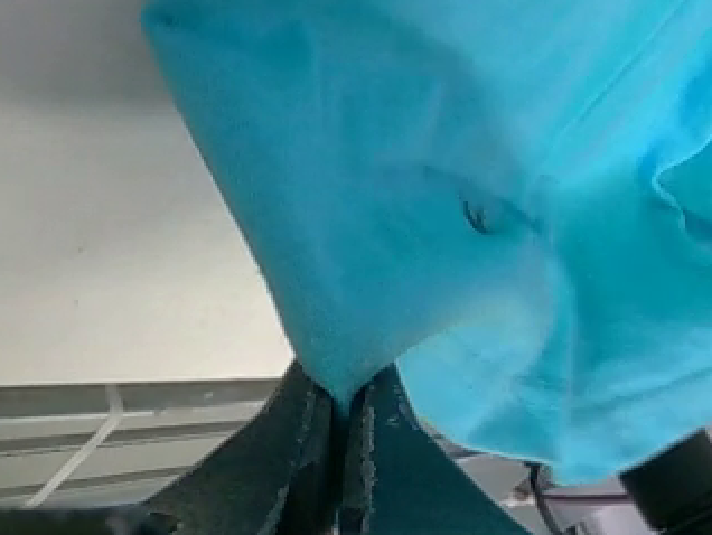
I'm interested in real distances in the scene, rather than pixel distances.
need distance the spot at x=52, y=361 to the spot at x=601, y=1 16 centimeters
Who's farther from the camera here, the spot at x=601, y=1 or the spot at x=52, y=361? the spot at x=52, y=361
Please tell me the depth of the spot at x=370, y=518 as seen from the camera. 8 centimeters
How much distance separates the camera from the spot at x=50, y=83? 15 centimeters
